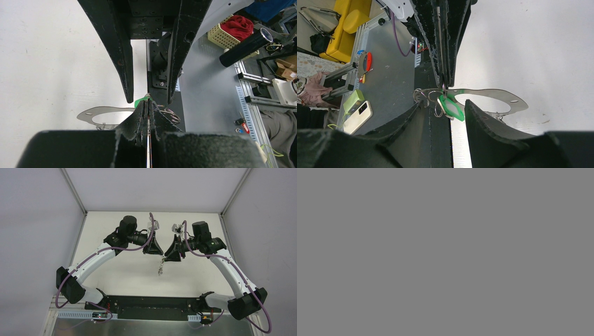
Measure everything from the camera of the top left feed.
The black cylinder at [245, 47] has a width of 0.066 meters.
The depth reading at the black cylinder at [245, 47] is 0.655 meters.
